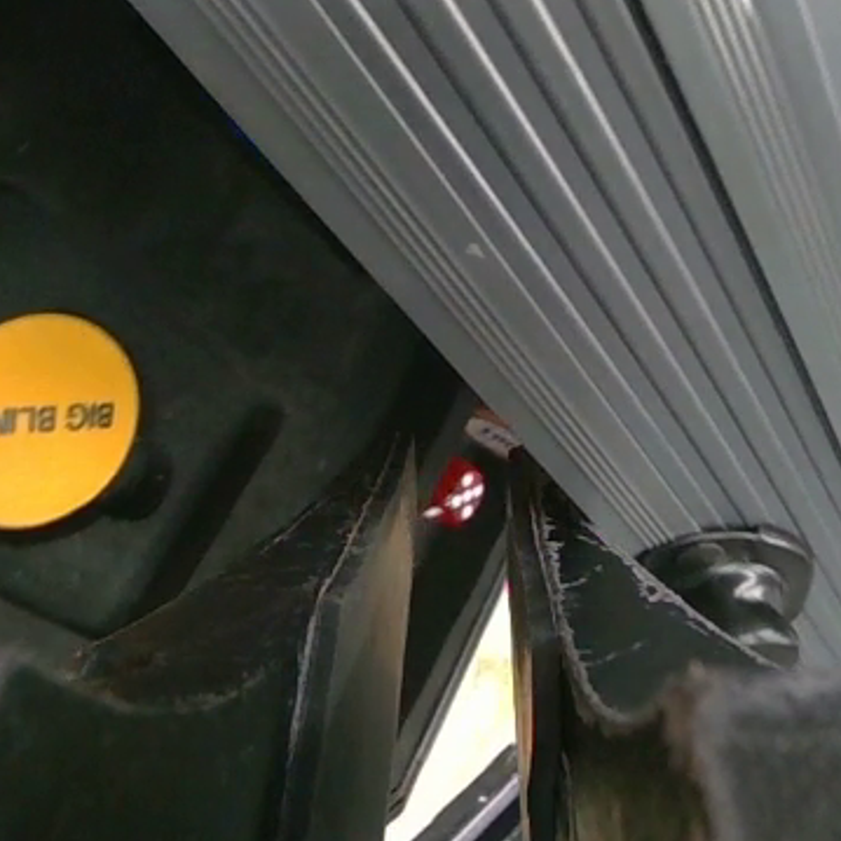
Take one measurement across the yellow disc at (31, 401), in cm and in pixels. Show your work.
Real size: about 4.6 cm
Endpoints: (31, 315), (31, 528)
Size in the image = 528 - 315 = 213 px
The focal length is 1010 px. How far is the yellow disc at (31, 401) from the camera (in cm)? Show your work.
Depth = focal length * real size / size in the image = 1010 * 4.6 / 213 = 21.8 cm
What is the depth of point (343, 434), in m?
0.278
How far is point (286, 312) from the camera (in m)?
0.256
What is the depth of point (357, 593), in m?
0.088
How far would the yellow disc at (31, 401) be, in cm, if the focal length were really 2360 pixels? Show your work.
Depth = focal length * real size / size in the image = 2360 * 4.6 / 213 = 51.0 cm
